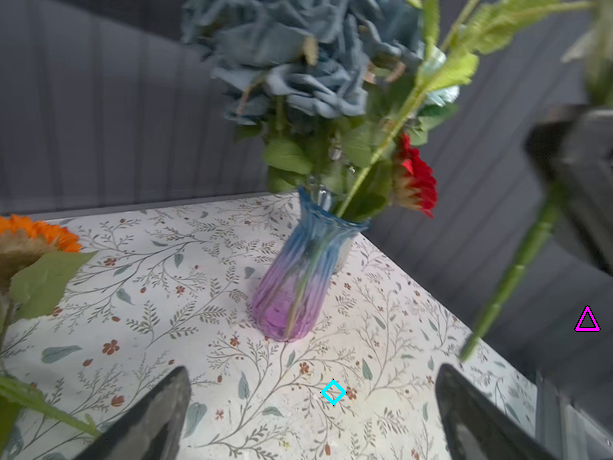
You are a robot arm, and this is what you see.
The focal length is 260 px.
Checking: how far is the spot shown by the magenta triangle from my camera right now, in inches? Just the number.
20

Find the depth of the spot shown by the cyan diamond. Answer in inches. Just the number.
15

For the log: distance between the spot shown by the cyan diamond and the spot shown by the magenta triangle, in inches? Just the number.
21

